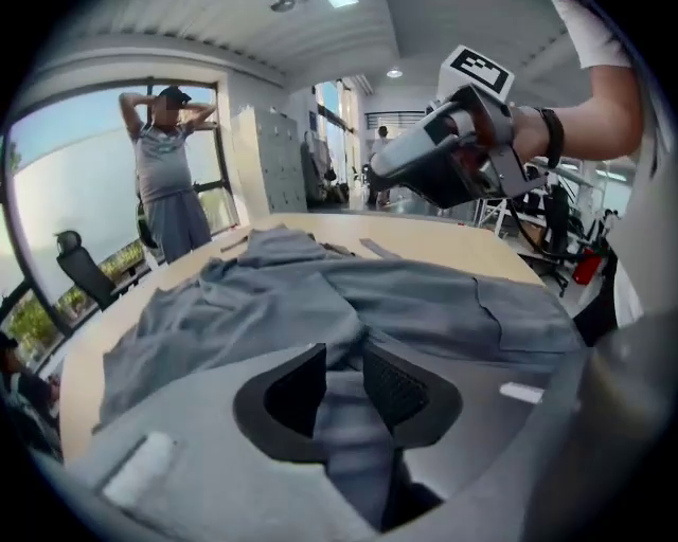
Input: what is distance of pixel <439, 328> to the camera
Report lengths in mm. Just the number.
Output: 154
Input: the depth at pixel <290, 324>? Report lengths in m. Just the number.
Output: 0.174
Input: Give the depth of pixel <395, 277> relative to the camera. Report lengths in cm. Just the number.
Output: 23.0
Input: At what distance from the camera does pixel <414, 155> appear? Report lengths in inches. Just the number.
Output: 4.3
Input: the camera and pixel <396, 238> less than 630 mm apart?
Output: Yes.
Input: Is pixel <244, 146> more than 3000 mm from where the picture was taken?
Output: No.
